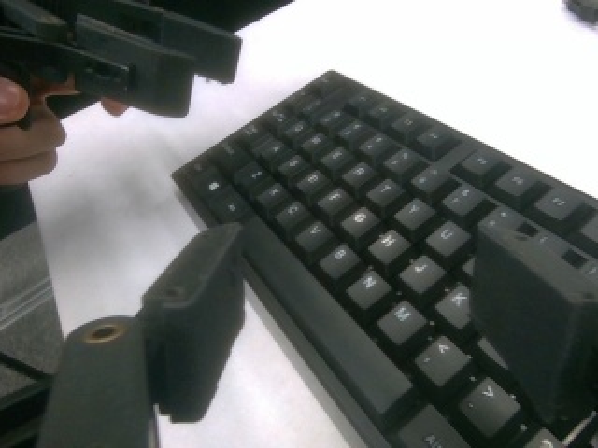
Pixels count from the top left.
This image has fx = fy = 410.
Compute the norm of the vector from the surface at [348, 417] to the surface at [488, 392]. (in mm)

~46 millimetres

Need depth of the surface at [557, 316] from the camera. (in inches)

Somewhere near 2.6 inches.

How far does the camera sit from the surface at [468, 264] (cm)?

About 15.0 centimetres from the camera.

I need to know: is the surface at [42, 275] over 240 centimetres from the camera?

No

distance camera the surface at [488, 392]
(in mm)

Its depth is about 121 millimetres.

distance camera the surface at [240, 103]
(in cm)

Somewhere near 31.3 centimetres.

